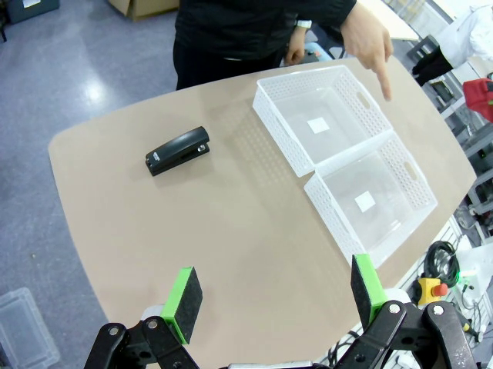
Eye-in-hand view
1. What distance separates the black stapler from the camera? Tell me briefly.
Maybe 18.4 in.
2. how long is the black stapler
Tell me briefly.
Probably 4.6 in.
